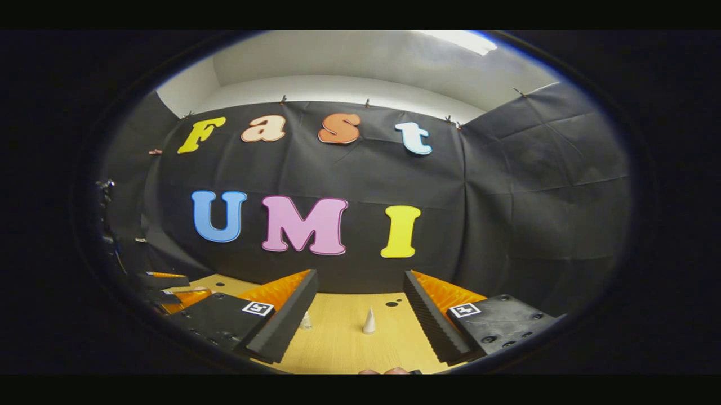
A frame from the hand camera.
Q1. closest to cam between point (280, 310) and point (424, 135)? Reply in plain English.
A1. Point (280, 310) is closest.

Q2. closest to cam between point (253, 170) and point (475, 192)? Reply in plain English.
A2. Point (253, 170) is closest.

Q3. Let me know the depth of point (481, 264). Reply in plain English.
A3. Point (481, 264) sits about 0.688 m away.

Q4. Where along the depth axis is point (324, 298), counting from the camera? Reply in plain English.
A4. Point (324, 298) sits about 0.727 m away.

Q5. In three-dimensional space, how far apart are point (475, 192) and point (424, 135)? Reply in plain English.
A5. About 0.465 m.

Q6. Point (350, 237) is how far from the camera? Reply in plain English.
A6. The camera is 0.736 m from point (350, 237).

Q7. I want to know how far point (253, 170) is from point (280, 310). Reply in plain English.
A7. About 0.808 m.

Q8. Point (324, 298) is how far from point (350, 237)? Reply in plain English.
A8. Approximately 0.377 m.

